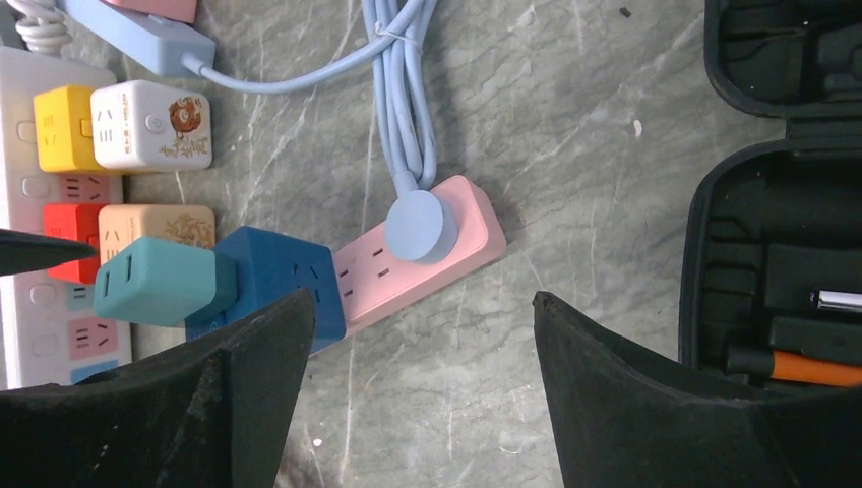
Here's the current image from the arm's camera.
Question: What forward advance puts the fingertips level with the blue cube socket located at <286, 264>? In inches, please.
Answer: 2.2 in

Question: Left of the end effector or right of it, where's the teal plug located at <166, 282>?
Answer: left

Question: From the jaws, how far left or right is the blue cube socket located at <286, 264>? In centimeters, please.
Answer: left by 7.4 cm

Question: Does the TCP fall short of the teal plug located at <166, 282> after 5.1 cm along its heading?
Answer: no

